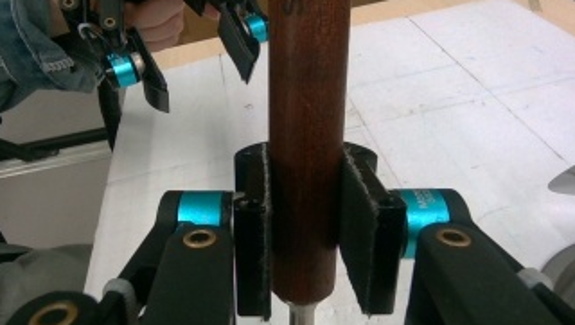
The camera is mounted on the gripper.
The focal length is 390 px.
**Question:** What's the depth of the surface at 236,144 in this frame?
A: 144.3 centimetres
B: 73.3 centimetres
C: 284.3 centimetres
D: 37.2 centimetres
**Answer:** D

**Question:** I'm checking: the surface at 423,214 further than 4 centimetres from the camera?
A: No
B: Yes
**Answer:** B

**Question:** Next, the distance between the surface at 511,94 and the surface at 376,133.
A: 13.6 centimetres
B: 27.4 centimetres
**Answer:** A

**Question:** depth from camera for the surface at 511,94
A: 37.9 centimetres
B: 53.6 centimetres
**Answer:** A

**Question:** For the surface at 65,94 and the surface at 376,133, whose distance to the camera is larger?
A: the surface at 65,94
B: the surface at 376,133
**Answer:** A

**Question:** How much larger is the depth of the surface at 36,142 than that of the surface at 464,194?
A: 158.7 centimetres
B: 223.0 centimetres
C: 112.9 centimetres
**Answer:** C

